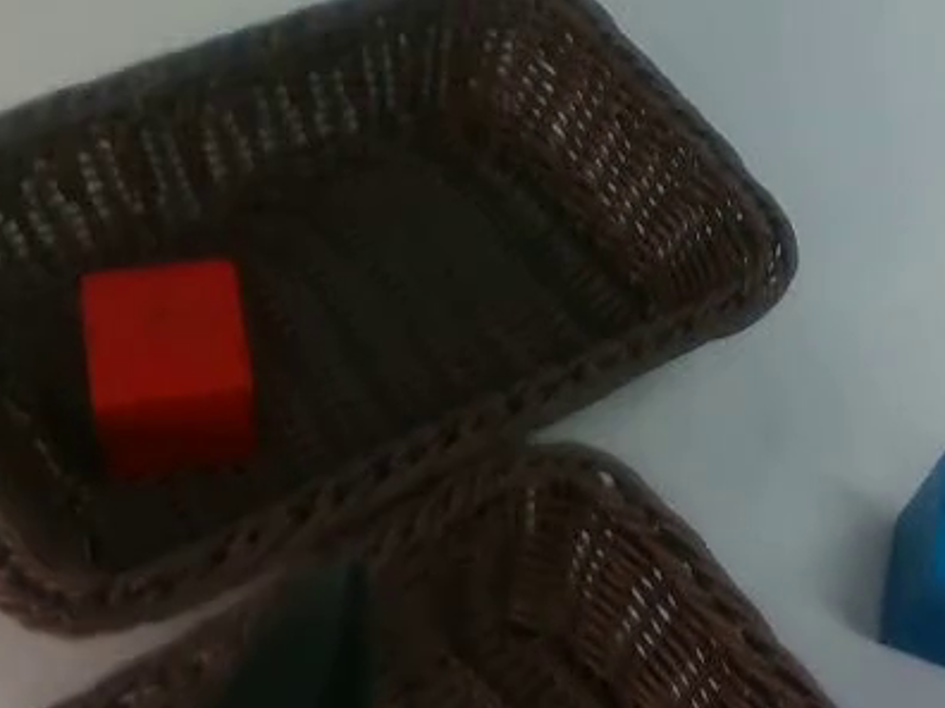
Compared with the spot now at the image centre, does the red cube @ (170, 365) slip out of the picture earlier or later when the camera turns left? later
Would turning the camera right reduce the error in centring the red cube @ (170, 365)? no
